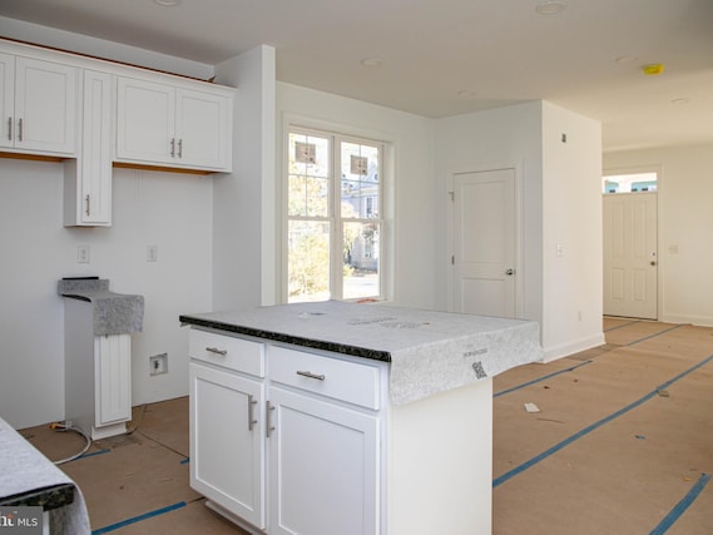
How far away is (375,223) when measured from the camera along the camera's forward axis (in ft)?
19.7

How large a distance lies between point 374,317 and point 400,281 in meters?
3.70

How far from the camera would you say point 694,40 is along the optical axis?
405 cm

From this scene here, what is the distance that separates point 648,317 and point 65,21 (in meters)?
8.42

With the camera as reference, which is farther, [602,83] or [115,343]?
[602,83]

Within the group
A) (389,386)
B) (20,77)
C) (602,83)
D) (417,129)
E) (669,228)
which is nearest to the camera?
(389,386)

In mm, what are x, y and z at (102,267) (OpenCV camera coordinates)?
(-1804, 0, 4045)

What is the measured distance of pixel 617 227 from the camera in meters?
8.97

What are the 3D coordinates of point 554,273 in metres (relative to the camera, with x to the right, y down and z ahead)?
(2.06, 0.07, 5.93)

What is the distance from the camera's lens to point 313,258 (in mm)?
5375

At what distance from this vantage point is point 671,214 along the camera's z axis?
8.47 m

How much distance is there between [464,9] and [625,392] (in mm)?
3202

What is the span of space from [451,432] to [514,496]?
975 millimetres

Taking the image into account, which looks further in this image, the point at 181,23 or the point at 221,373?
the point at 181,23

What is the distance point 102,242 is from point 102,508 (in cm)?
201

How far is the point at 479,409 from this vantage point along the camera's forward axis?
2134 mm

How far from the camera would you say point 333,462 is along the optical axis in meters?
1.90

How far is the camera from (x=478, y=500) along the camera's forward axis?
213 cm

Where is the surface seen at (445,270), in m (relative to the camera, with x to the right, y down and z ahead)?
(1.02, 0.03, 6.57)

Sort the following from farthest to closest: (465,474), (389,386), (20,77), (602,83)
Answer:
(602,83), (20,77), (465,474), (389,386)

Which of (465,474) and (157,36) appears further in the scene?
(157,36)

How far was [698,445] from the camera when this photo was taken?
343 cm

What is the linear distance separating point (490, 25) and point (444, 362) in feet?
9.07
